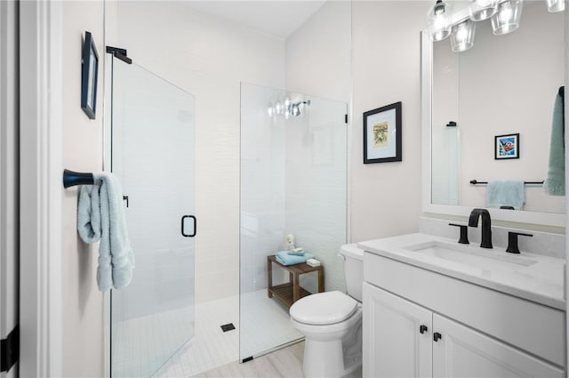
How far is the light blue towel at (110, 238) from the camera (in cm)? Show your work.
Edges: (93, 174), (113, 289)
Physical size ≈ 38.2 cm
Size in the image = √((113 - 93)² + (289 - 174)²) = 117 px
Focal length ≈ 270 px
Depth = focal length · physical size / size in the image = 270 · 38.2 / 117 = 88.2 cm
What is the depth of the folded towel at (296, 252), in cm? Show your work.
Edges: (287, 252), (304, 252)
Physical size ≈ 15.1 cm
Size in the image = 304 - 287 = 17 px
Depth = focal length · physical size / size in the image = 270 · 15.1 / 17 = 239.8 cm
